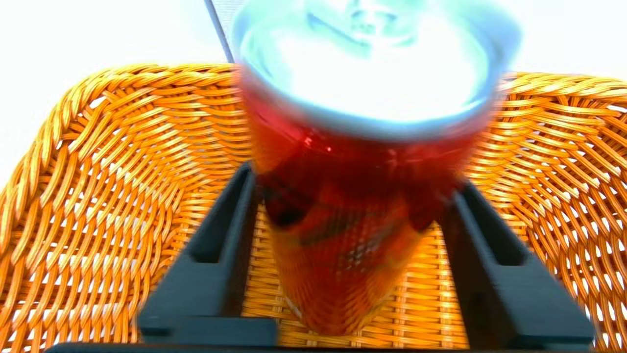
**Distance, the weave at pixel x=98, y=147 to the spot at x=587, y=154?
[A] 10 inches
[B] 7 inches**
A

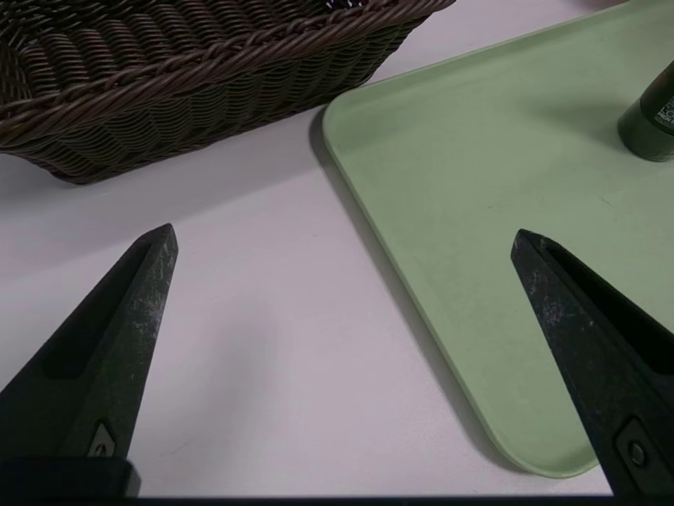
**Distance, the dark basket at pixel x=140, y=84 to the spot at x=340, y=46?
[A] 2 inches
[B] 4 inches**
B

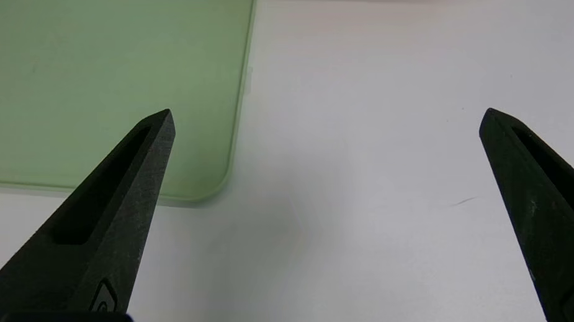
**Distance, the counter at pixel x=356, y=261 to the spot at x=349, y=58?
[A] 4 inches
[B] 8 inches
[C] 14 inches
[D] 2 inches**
B

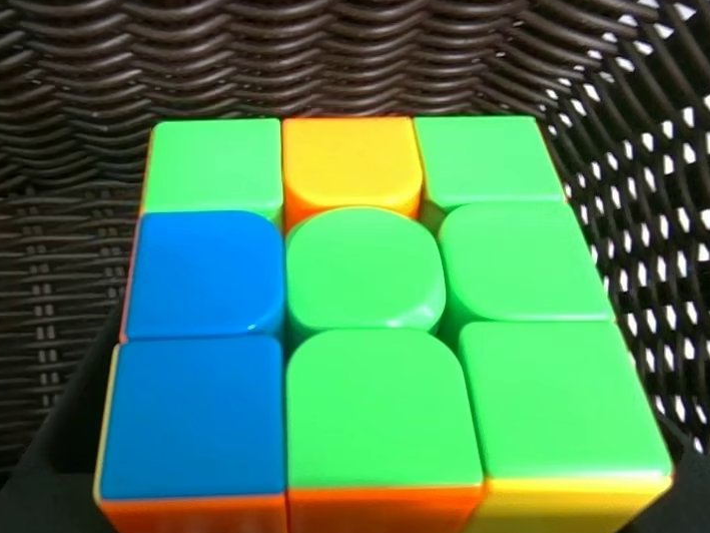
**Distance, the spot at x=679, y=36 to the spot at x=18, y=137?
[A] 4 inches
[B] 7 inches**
B

